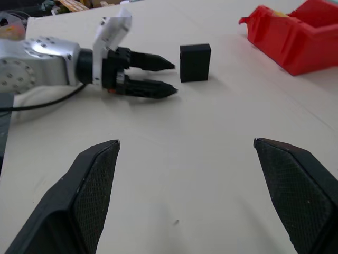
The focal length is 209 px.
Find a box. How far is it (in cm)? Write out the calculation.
Pixel: (195, 63)
Endpoints: (195, 44), (195, 81)
Size in the image = 81 - 44 = 37 px
Physical size ~ 5.7 cm
Distance = focal length * physical size / size in the image = 209 * 5.7 / 37 = 32.2 cm
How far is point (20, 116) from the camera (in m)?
0.303
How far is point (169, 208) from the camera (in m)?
0.208
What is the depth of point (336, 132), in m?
0.269
